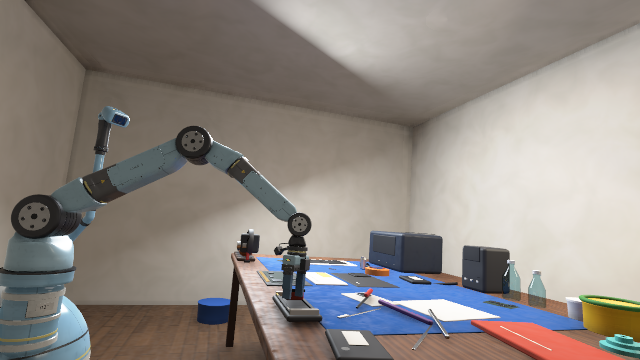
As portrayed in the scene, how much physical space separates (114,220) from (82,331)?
9.740ft

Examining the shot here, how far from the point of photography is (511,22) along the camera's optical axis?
7.958 ft

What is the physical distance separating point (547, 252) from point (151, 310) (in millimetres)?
3864

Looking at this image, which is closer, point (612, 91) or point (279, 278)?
point (279, 278)

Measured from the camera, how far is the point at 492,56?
9.515ft

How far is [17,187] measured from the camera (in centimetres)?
277.9

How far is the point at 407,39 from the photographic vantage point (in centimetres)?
273.8

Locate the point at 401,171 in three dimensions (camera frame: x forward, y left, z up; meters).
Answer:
(4.884, -1.200, 0.125)

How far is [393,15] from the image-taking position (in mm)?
2445

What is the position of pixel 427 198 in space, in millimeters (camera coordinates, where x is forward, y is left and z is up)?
(4479, -1452, -250)

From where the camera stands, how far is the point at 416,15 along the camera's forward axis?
242.6cm

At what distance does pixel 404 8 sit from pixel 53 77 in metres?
3.23

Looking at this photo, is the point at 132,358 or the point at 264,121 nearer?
the point at 132,358

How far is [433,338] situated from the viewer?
0.94m

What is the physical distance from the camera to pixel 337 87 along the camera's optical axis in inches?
149.22

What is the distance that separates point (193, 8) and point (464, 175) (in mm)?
3206

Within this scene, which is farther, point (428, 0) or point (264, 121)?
point (264, 121)

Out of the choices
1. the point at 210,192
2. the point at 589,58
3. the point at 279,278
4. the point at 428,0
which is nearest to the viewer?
the point at 279,278

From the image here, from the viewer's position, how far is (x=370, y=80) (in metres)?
3.55

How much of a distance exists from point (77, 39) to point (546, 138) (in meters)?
4.40

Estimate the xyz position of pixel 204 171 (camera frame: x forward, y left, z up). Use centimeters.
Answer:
(407.0, 141.7, 10.4)

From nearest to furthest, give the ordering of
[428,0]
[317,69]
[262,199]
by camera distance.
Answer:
[262,199] < [428,0] < [317,69]

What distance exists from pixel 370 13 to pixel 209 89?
7.988 ft
